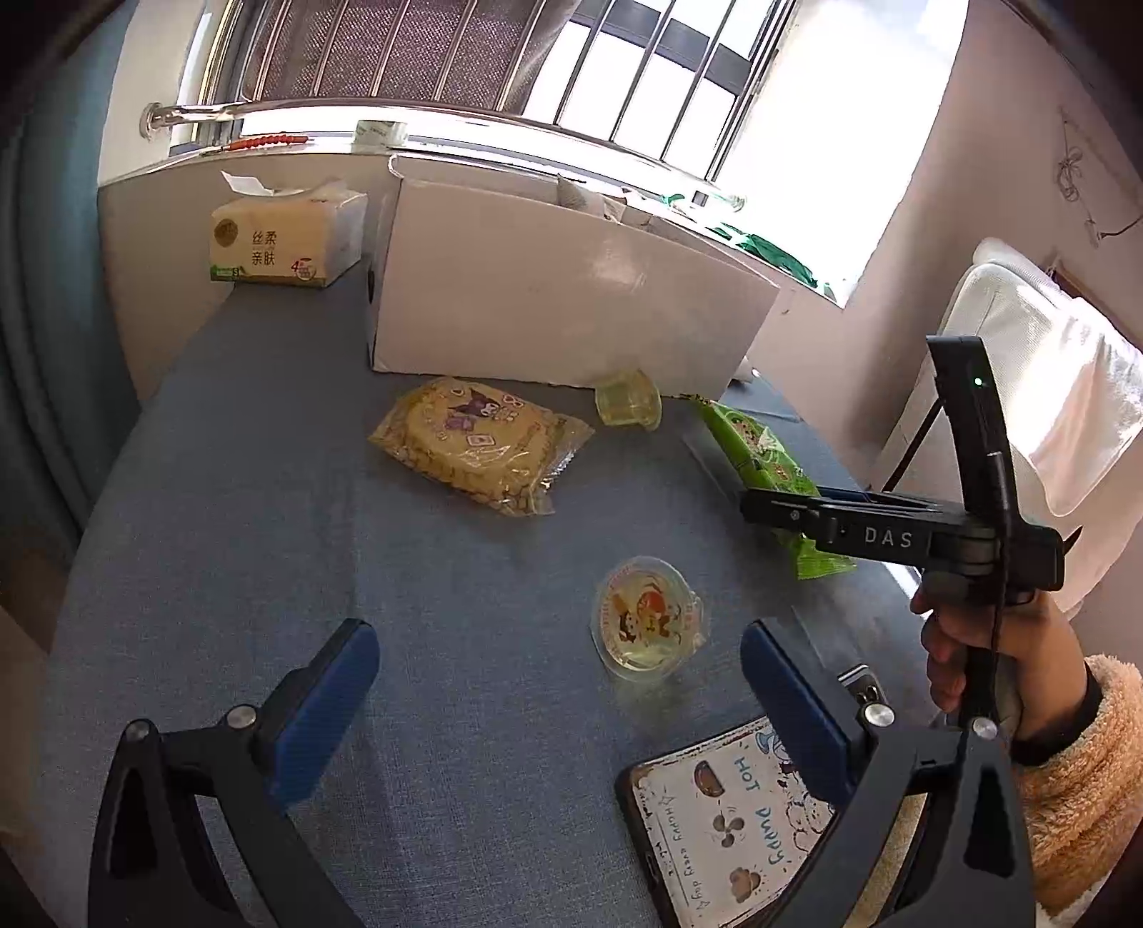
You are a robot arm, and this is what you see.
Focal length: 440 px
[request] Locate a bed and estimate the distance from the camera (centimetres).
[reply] No bed visible.
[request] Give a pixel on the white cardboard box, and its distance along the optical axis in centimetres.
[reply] (565, 285), 24.2 centimeters
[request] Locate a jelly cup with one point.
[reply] (628, 400)
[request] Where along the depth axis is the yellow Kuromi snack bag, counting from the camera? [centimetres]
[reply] 20.1
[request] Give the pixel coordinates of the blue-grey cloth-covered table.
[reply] (235, 500)
